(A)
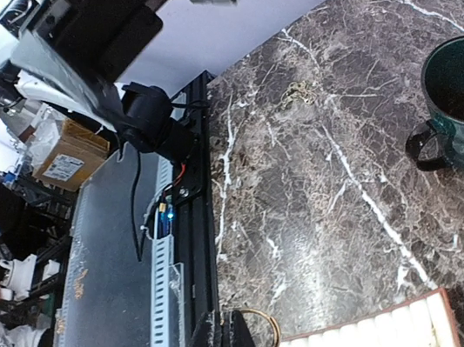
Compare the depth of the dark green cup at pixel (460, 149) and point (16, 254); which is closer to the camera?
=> The dark green cup at pixel (460, 149).
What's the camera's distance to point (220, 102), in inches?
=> 20.6 in.
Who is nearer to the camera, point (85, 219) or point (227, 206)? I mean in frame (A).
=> Point (227, 206).
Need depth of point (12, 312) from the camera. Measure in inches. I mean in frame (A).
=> 28.4 in.
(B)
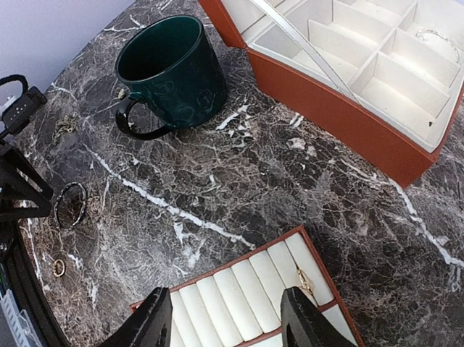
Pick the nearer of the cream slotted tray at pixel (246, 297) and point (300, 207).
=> The cream slotted tray at pixel (246, 297).
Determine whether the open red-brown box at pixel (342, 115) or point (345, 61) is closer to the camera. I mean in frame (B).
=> The open red-brown box at pixel (342, 115).
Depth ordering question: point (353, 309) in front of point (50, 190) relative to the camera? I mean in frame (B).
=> Yes.
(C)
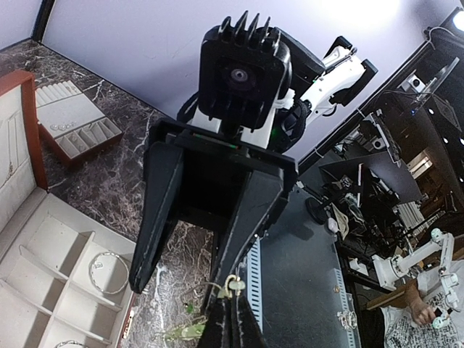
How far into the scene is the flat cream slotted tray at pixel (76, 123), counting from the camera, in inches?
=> 17.0 in.
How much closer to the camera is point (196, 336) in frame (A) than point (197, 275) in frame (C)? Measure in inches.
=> 13.8 in.
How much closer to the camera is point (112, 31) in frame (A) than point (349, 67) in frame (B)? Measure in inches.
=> 2.5 in.
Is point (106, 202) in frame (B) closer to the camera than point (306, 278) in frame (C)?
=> Yes.
